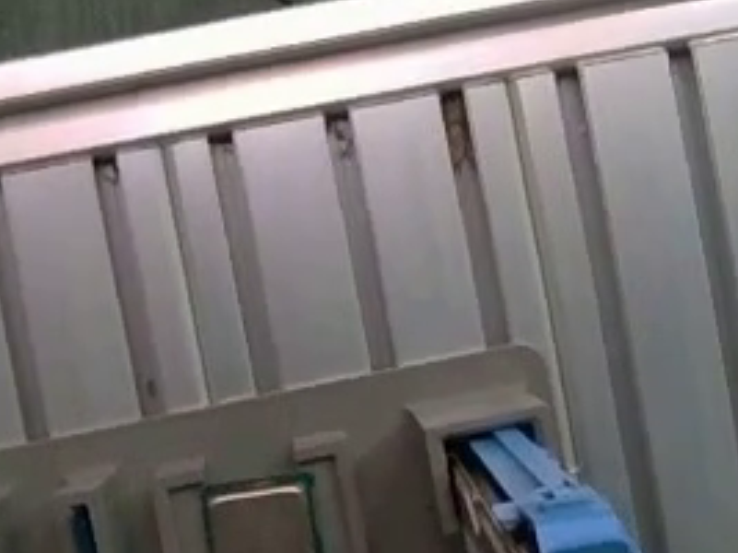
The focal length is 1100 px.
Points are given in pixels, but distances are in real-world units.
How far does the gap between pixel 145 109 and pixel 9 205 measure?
0.185 ft

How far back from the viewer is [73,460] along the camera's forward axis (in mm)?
364

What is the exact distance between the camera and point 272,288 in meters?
0.373

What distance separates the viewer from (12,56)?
1.201 metres

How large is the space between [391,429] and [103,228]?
0.118 metres

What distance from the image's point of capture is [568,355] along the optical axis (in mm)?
378

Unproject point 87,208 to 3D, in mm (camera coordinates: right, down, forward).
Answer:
(-96, -23, 370)

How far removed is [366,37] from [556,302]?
0.366 feet

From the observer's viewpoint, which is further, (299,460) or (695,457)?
(695,457)

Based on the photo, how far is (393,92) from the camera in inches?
14.70

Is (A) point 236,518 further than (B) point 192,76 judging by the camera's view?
No

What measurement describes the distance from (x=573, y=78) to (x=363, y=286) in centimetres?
10.2

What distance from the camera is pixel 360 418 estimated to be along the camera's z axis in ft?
1.201

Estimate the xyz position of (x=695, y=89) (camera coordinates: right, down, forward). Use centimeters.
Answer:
(11.3, -6.5, 38.1)

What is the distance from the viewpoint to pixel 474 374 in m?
0.367

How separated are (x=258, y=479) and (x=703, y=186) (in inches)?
7.17

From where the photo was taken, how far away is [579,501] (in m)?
0.224

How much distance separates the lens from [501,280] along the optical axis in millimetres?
376

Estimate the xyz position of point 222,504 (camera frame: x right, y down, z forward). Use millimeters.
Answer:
(-47, 73, 353)

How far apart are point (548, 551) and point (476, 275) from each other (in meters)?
0.174
